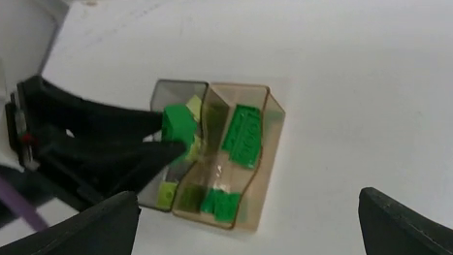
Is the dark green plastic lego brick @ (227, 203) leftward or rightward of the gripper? left
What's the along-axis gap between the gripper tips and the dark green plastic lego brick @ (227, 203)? ~15.4 centimetres
